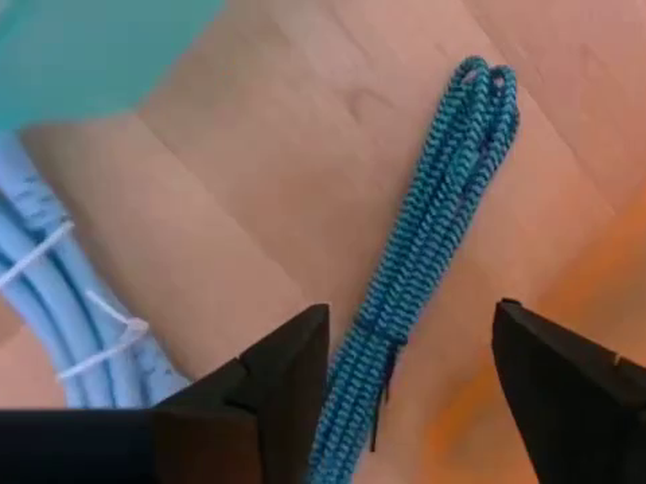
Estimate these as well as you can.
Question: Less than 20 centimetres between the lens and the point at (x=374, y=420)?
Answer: Yep

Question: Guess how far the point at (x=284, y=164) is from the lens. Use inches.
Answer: 5.2 inches

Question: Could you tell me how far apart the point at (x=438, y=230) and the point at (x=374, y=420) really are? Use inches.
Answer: 2.6 inches

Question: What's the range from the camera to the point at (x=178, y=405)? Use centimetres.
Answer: 6.0 centimetres

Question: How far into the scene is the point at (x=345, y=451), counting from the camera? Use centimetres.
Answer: 13.9 centimetres

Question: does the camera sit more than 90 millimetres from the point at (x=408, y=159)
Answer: Yep

